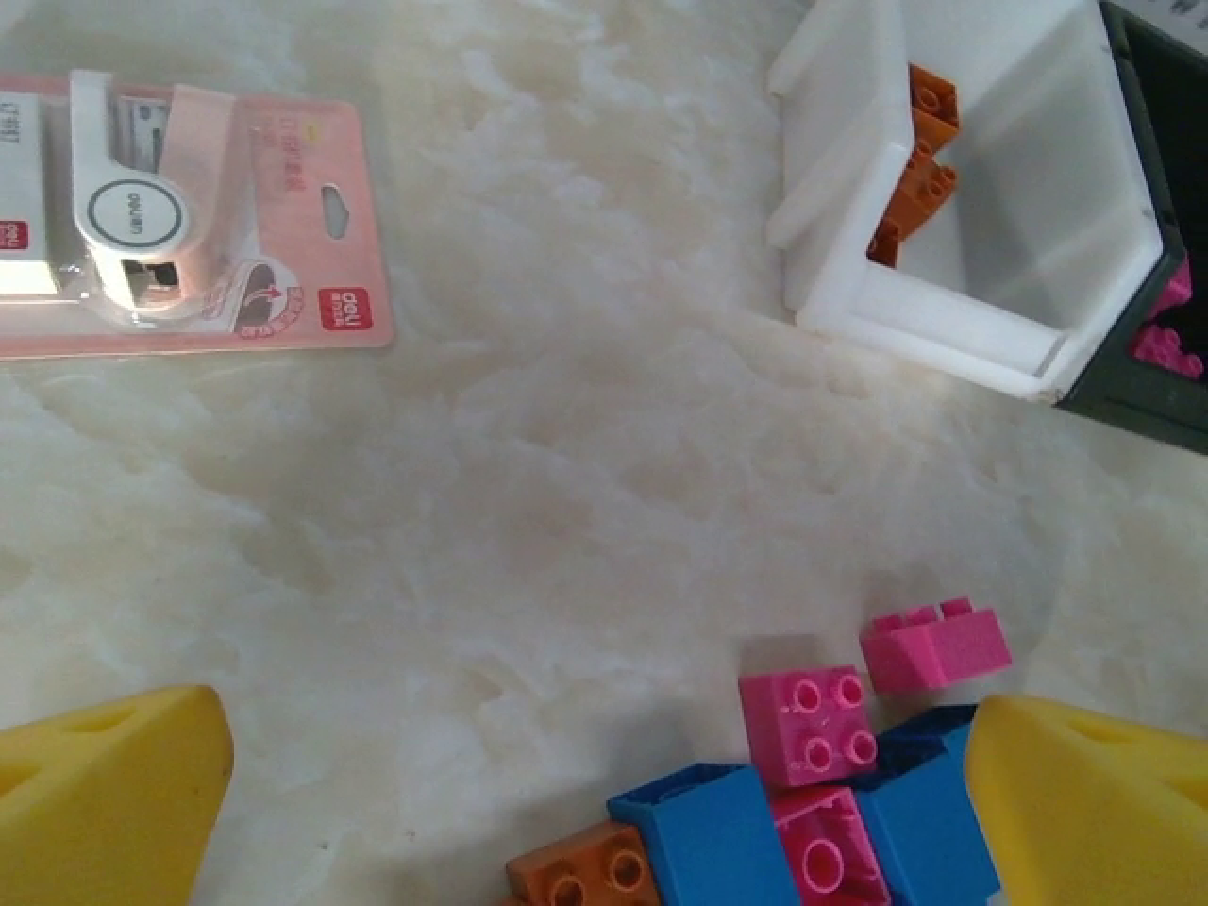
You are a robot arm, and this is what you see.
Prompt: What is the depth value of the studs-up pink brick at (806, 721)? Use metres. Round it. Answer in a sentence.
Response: Measured from the camera, the studs-up pink brick at (806, 721) is 0.22 m away.

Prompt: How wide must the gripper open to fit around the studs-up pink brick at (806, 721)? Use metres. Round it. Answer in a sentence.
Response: A grasp on the studs-up pink brick at (806, 721) requires a jaw opening of about 0.04 m.

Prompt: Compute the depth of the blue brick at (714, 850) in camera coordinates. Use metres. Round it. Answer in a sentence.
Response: The blue brick at (714, 850) appears at a camera distance of 0.18 m.

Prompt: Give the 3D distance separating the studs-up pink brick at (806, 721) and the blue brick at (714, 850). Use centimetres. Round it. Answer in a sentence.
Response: The Euclidean distance from the studs-up pink brick at (806, 721) to the blue brick at (714, 850) measures 5 cm.

